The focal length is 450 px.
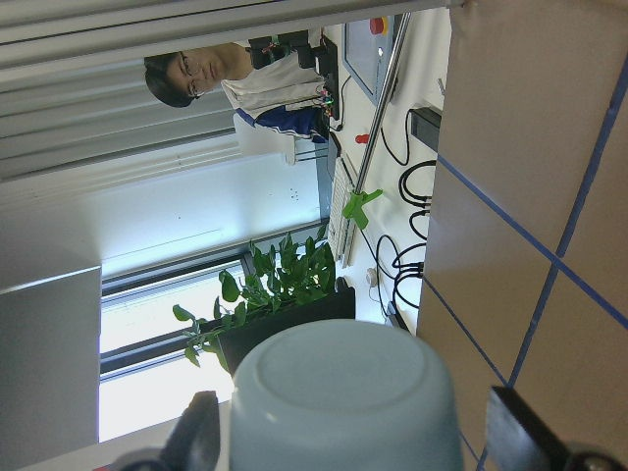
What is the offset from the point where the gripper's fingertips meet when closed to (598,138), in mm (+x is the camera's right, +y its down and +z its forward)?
(229, -141, 229)

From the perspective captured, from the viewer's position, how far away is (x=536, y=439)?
0.11m

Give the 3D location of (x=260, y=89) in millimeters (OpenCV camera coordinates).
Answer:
(-195, -476, 1509)

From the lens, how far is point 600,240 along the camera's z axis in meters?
0.41

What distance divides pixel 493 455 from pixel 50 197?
3.81 metres

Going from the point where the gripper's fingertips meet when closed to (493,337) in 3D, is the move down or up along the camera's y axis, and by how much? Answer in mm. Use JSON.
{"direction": "down", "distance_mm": 86}

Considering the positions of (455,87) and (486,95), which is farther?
(455,87)

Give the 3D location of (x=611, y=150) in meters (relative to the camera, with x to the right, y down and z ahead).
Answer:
(0.245, -0.069, 0.379)

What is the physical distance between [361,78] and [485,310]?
1.819 feet

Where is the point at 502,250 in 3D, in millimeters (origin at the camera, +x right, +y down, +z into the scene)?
(227, 22, 562)

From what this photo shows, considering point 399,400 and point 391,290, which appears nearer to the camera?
point 399,400

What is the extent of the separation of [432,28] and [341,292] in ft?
1.84

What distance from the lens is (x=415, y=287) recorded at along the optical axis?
0.93 m

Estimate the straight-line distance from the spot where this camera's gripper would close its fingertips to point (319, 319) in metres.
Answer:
0.87

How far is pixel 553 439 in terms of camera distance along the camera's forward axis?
113mm

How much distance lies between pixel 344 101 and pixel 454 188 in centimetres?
59.9

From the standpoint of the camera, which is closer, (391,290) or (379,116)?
(379,116)

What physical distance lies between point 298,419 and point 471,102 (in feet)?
1.68

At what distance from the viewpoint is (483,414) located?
73.2 cm

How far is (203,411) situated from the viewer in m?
0.13

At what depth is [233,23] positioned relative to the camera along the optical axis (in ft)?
1.40

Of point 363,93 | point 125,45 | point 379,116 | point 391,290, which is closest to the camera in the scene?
point 125,45

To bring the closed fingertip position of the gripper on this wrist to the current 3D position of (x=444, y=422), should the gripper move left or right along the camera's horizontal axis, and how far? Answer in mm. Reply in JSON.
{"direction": "right", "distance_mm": 20}

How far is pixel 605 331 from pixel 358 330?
405 mm

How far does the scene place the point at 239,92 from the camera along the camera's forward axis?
152.3cm

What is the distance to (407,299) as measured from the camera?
99.9 centimetres

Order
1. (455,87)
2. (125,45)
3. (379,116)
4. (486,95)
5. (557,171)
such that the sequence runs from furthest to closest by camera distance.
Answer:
1. (379,116)
2. (455,87)
3. (486,95)
4. (557,171)
5. (125,45)
